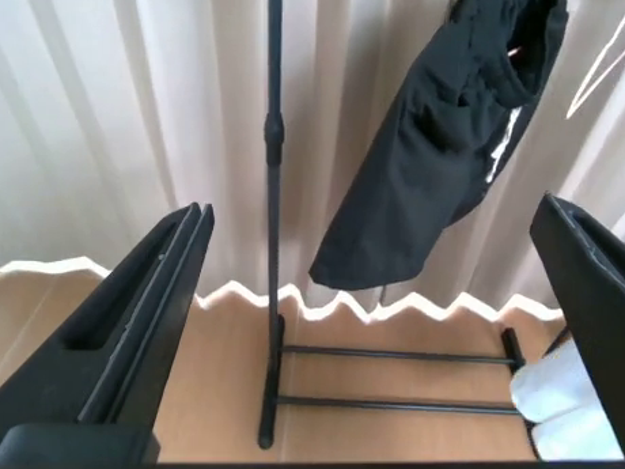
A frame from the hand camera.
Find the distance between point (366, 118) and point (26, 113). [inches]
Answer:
My estimate is 32.8 in.
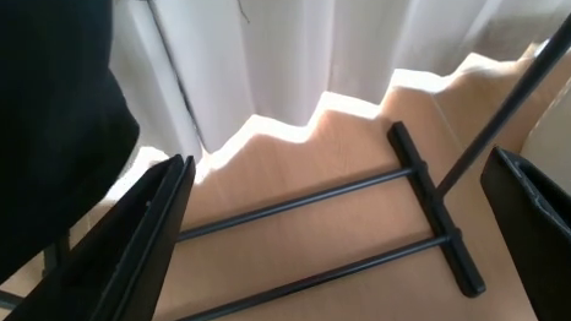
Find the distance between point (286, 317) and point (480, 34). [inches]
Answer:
My estimate is 30.0 in.
